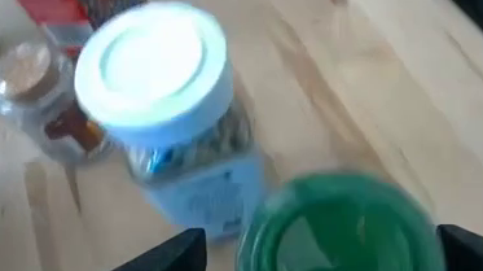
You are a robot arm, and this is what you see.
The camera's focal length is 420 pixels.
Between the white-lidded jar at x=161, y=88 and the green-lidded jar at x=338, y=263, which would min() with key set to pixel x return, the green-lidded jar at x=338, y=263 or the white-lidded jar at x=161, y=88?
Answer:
The white-lidded jar.
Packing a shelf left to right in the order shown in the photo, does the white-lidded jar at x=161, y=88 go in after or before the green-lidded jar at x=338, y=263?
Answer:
Before.
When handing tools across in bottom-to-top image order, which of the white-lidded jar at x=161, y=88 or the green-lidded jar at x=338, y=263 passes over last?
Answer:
The white-lidded jar.
